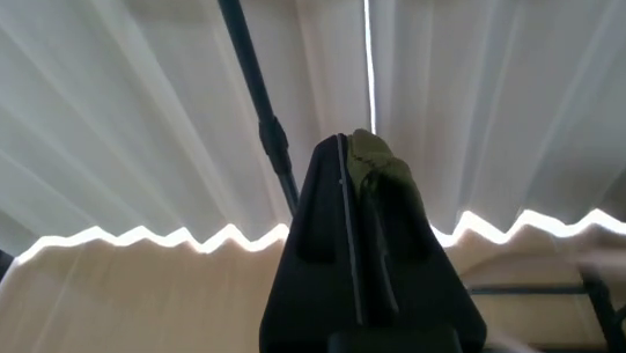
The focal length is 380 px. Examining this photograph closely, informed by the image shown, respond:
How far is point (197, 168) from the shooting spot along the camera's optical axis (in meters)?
1.043

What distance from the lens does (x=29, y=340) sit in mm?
1284

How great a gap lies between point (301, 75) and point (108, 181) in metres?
0.679

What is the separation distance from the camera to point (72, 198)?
1.191 meters

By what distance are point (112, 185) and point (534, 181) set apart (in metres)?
1.148

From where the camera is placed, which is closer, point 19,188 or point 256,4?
point 256,4

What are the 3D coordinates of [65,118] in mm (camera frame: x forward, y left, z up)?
(865, 565, 133)

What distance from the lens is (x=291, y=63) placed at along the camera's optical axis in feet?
2.359

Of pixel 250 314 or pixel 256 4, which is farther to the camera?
pixel 250 314

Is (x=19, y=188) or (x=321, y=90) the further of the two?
(x=19, y=188)

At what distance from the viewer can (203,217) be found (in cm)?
124.1

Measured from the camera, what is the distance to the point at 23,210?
127.8 cm

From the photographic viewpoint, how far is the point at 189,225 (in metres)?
1.252

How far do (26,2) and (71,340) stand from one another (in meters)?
1.081

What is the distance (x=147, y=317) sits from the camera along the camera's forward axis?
4.098 feet

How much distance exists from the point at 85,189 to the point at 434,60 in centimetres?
103.9

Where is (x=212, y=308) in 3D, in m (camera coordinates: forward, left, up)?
(1.224, 0.321, -0.419)

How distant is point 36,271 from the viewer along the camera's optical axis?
4.663 ft

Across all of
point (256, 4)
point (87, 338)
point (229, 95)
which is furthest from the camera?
point (87, 338)

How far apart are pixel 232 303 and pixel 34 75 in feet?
2.691

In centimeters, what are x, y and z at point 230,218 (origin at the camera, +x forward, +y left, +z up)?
(123.6, 26.6, -13.3)

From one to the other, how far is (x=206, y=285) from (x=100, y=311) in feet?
1.228

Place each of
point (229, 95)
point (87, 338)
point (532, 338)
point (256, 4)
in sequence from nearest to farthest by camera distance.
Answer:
point (256, 4), point (229, 95), point (532, 338), point (87, 338)
